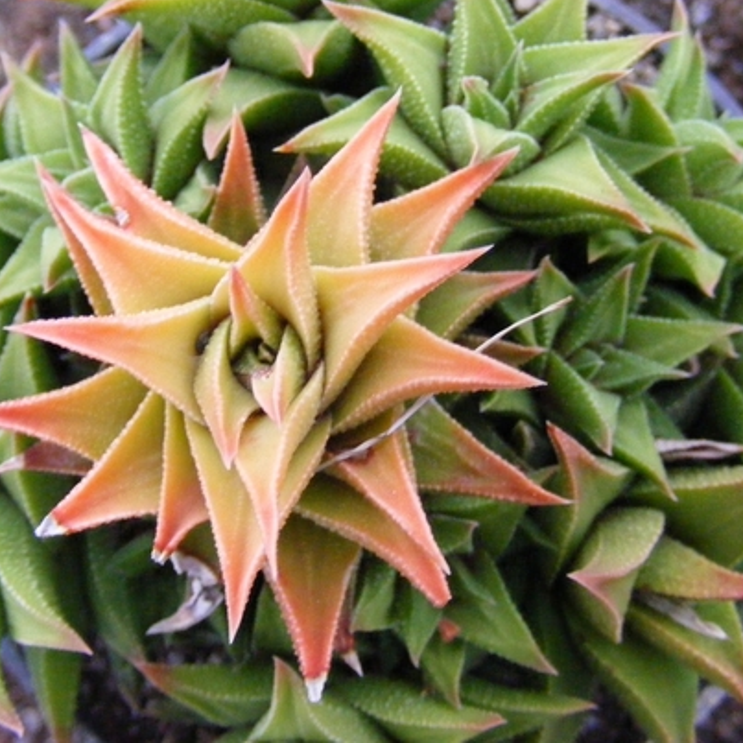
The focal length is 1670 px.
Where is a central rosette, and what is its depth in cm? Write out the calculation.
Location: (271, 373)
Endpoints: (45, 190), (554, 500)
Apparent size = √((554 − 45)² + (500 − 190)²) = 596 px
Physical size ≈ 6.9 cm
Distance from the camera = focal length × physical size ÷ apparent size = 1670 × 6.9 ÷ 596 = 19.3 cm
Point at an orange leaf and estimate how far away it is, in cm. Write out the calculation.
Location: (417, 373)
Endpoints: (340, 395), (530, 375)
Apparent size = √((530 − 340)² + (395 − 375)²) = 191 px
Physical size ≈ 2.2 cm
Distance from the camera = focal length × physical size ÷ apparent size = 1670 × 2.2 ÷ 191 = 19.2 cm
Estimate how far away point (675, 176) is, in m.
0.250
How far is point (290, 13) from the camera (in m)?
0.249
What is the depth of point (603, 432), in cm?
22.9
